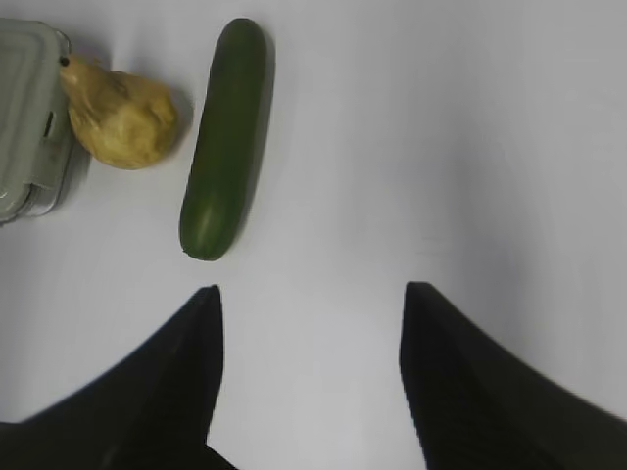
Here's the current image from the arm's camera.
Which way, and how far, should the hand shift sideways to be centered on the cucumber (cm)? Roughly is fine. Tell me briefly.
Answer:
Around 6 centimetres to the left.
How far must you still advance to be level with the cucumber (cm)? Roughly is fine. Answer in a sentence.
Answer:
That'd be 22 centimetres.
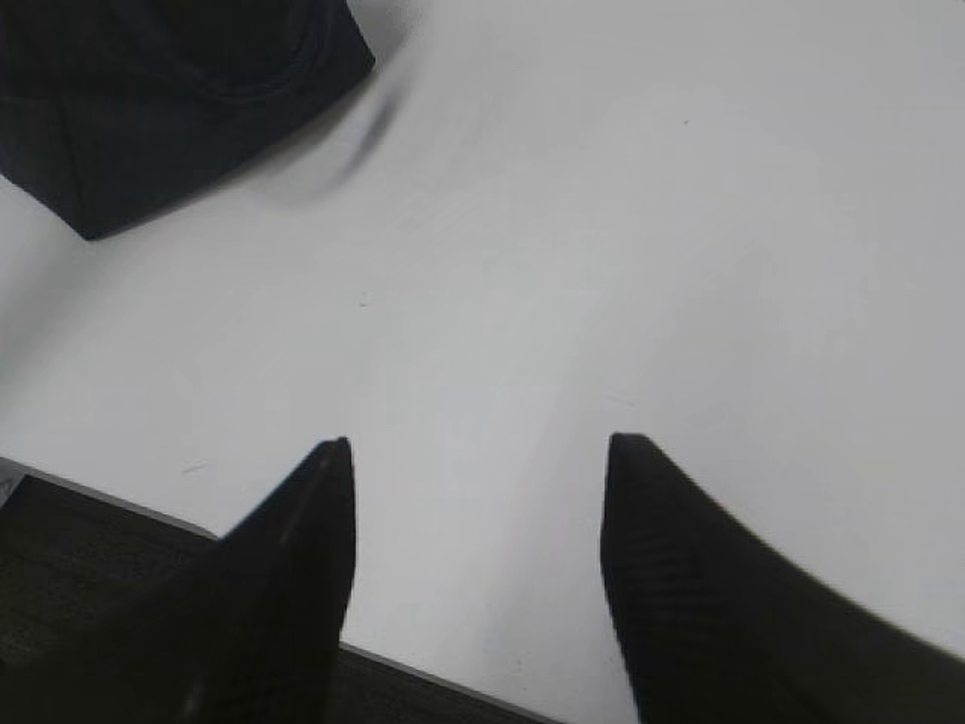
Which way, and how far, should the hand shift sideways to be centered on the lunch bag at [153, 91] (cm)? Roughly is fine. Tell me briefly.
Answer:
Around 16 centimetres to the left.
How far must you still advance to be level with the lunch bag at [153, 91] (cm)? Roughly is fine. Answer in a sentence.
Answer:
That'd be 31 centimetres.
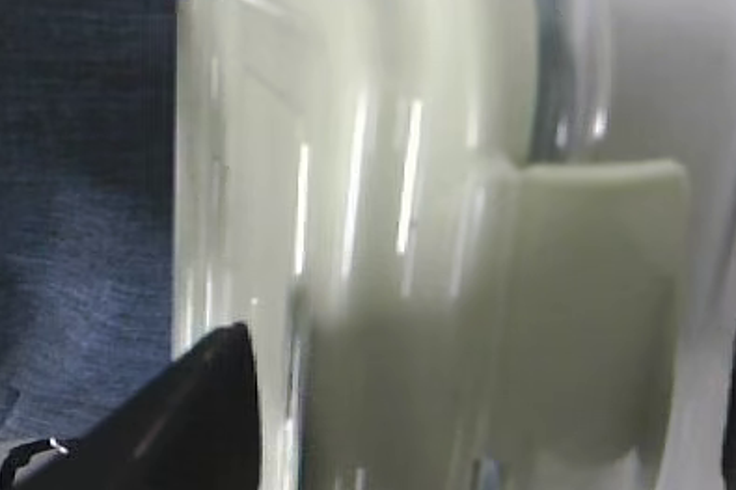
Which way, and how far, should the hand shift sideways to be centered on the box at [382, 146] (cm)? Roughly is fine. Tell me briefly.
Answer:
Around 1 centimetre to the left.
